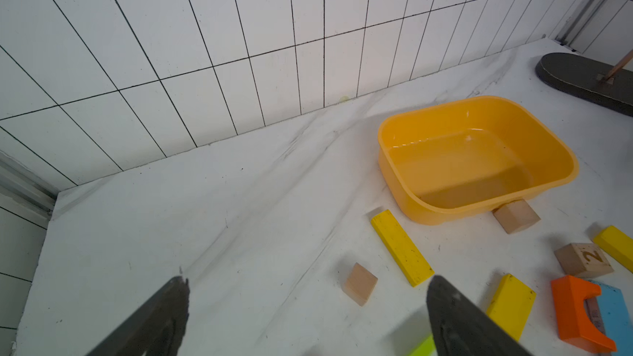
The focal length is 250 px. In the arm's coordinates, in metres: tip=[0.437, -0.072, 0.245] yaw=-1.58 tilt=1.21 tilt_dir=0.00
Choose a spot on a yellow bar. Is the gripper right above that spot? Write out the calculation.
Yellow bar: pixel (409, 258)
Spot straight below the gripper: (311, 352)
Offset right in the image ≈ 0.127 m
Offset up in the image ≈ 0.085 m
Image right, in the arm's axes = (cos(yaw), sin(yaw)) = (cos(-1.58), sin(-1.58)) = (-0.009, -1.000)
Image up, in the arm's axes = (-sin(yaw), cos(yaw)) = (1.000, -0.009)
Move = offset right × image right + offset up × image up = 0.127 × (-0.009, -1.000) + 0.085 × (1.000, -0.009) = (0.084, -0.128) m
Target = tip + move = (0.437, -0.072) + (0.084, -0.128) = (0.521, -0.200) m
Distance to move = √(0.084² + (-0.128)²) = 0.153 m
Lined up (within 0.02 m)? 0.153 ≥ 0.02, so no
